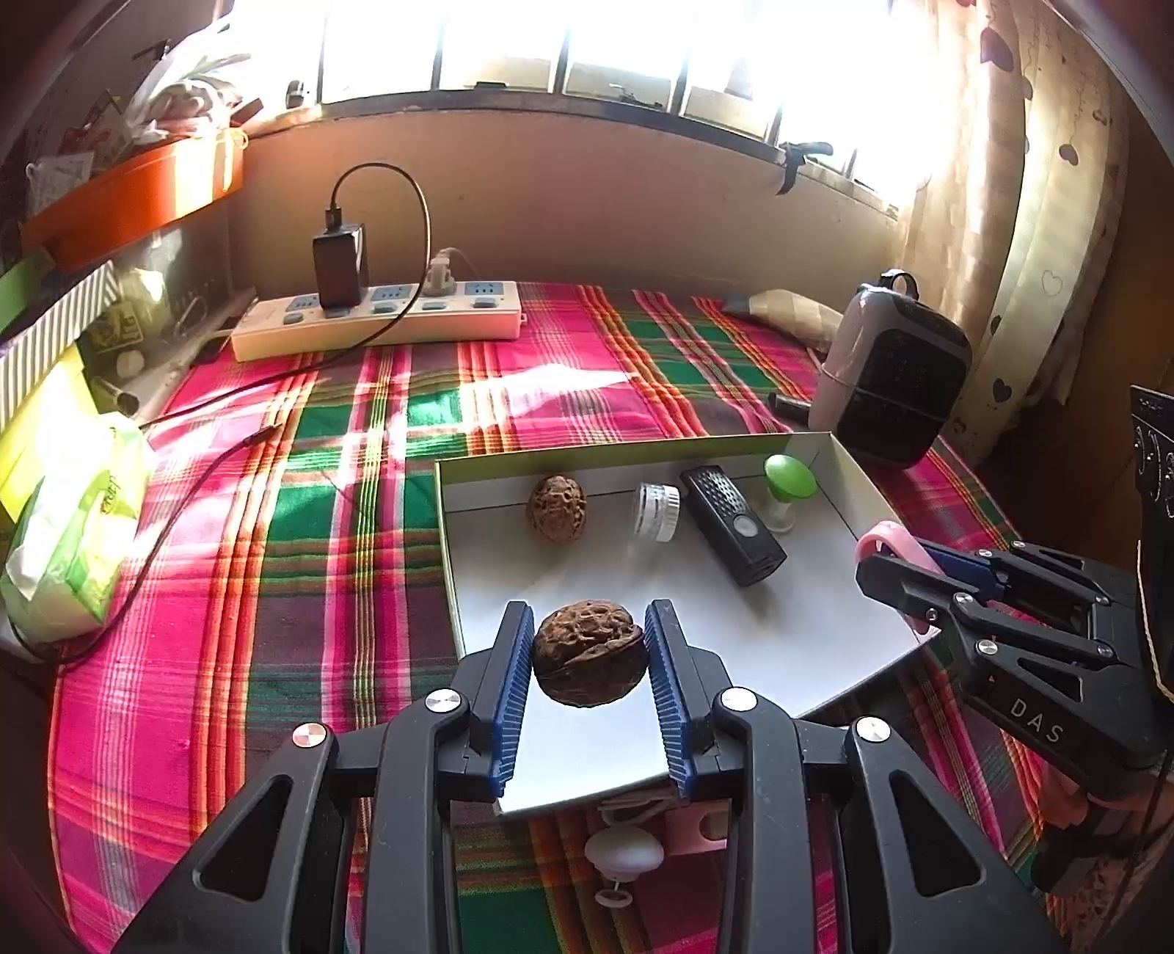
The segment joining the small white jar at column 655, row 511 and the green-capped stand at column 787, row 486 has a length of 78 millimeters.
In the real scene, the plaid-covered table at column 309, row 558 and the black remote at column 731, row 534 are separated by 200 millimeters, point to point.
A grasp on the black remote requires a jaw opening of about 27 millimeters.
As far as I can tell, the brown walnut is 103 millimeters from the camera.
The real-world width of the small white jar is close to 21 millimeters.
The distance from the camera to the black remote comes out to 205 millimeters.
